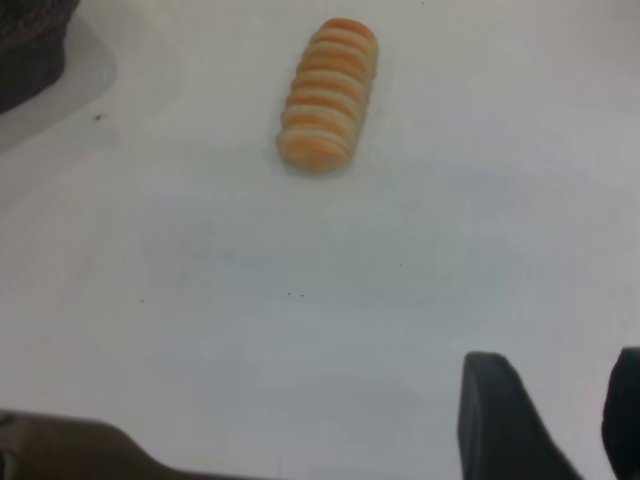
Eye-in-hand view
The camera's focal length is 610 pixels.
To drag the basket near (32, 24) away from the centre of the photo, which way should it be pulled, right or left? left
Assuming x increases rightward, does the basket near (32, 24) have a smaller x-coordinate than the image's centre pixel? yes
